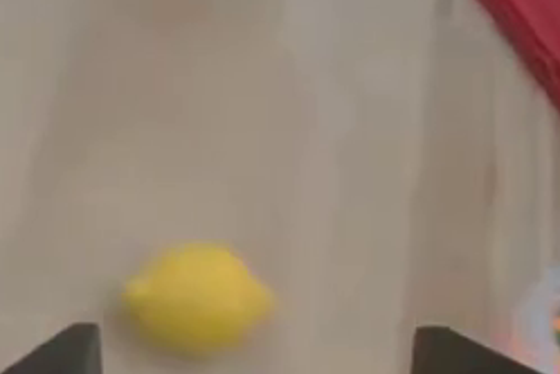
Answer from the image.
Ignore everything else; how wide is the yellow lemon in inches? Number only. 1.8
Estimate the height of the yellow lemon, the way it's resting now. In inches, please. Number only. 1.5
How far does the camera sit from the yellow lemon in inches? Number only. 10.7
